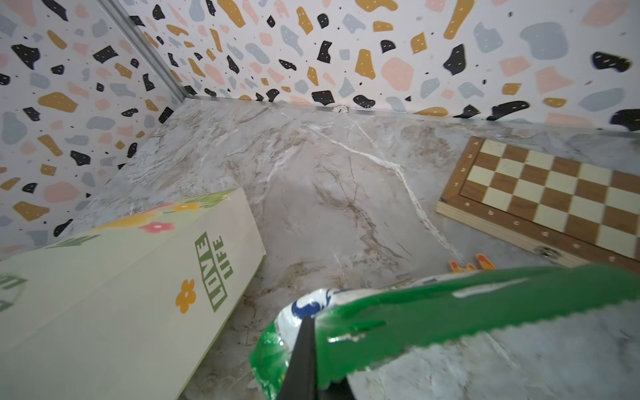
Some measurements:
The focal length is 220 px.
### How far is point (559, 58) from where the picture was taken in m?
Roughly 0.299 meters.

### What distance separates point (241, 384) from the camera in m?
Roughly 0.274 meters.

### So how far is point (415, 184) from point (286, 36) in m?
Roughly 0.370 meters.

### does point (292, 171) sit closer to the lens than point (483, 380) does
No.

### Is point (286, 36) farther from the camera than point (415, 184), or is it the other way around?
Point (286, 36).

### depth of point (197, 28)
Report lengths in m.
Roughly 0.528 meters.

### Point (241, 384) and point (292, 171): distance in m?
Roughly 0.310 meters.

